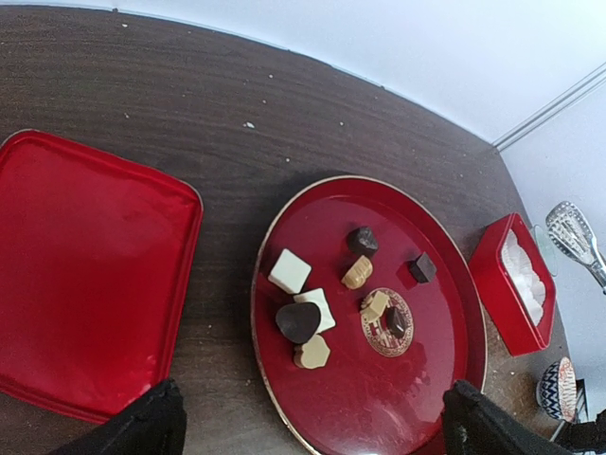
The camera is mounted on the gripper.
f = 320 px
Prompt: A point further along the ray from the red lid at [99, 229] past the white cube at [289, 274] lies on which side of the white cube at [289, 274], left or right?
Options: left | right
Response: right

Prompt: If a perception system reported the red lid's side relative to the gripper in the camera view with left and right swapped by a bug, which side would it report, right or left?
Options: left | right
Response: right

